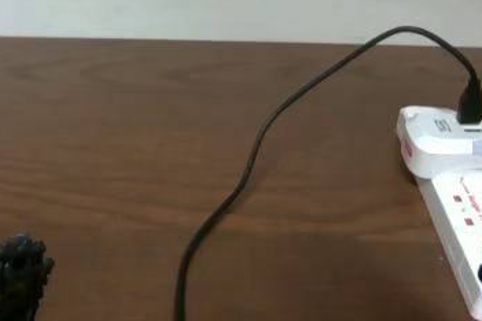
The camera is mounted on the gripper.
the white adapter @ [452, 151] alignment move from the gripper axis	14.5 cm to the right, 9.3 cm down
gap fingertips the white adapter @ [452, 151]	27.3 cm
